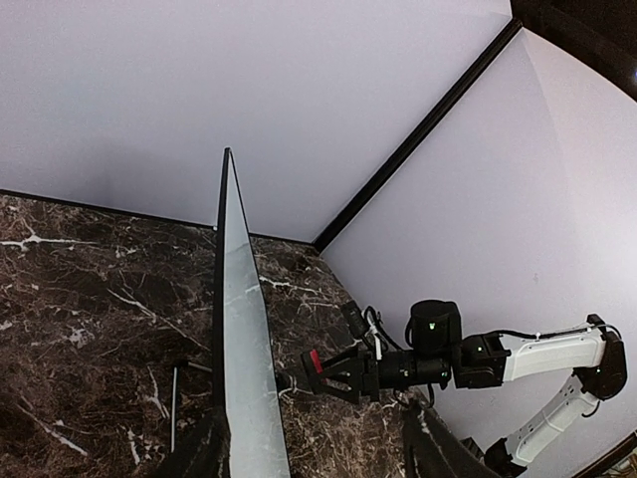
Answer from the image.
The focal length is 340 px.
**Question:** Let me know how far beyond the surface at (166,53) the surface at (469,175) sits along the viewing direction. Tell me briefly.
**Answer:** It's 0.415 m deeper.

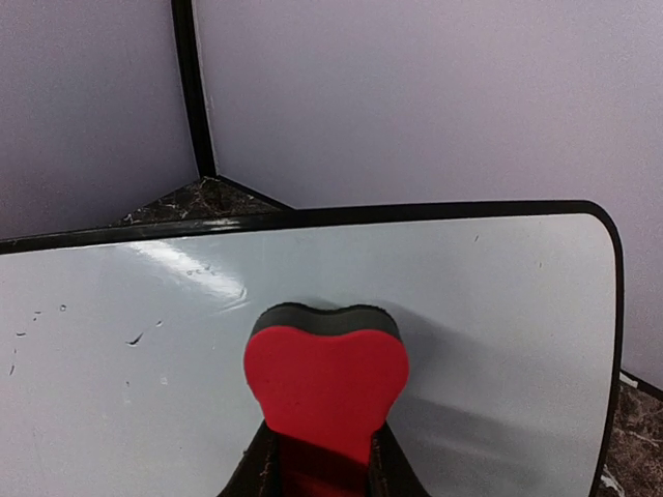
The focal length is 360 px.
**Question:** Let me know how far beyond the surface at (545,469) the surface at (369,108) sits along the viewing direction. Tell me briefly.
**Answer:** It's 0.311 m deeper.

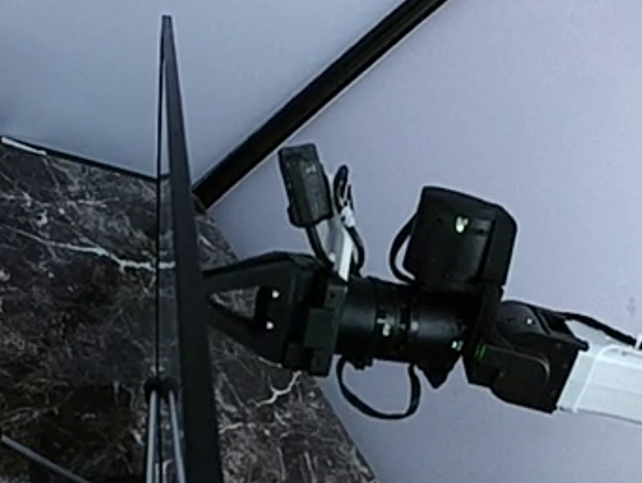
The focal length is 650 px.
**Question:** Let me know how far beyond the surface at (293,333) the surface at (14,0) sits along the viewing direction. Tell me briefly.
**Answer:** It's 0.096 m deeper.

